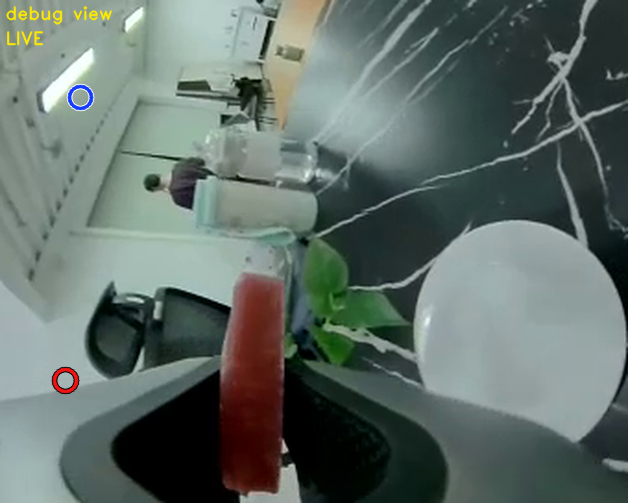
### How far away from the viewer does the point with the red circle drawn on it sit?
~1.98m.

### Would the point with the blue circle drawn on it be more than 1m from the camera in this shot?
Yes.

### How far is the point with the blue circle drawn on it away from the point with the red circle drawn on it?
~3.58m.

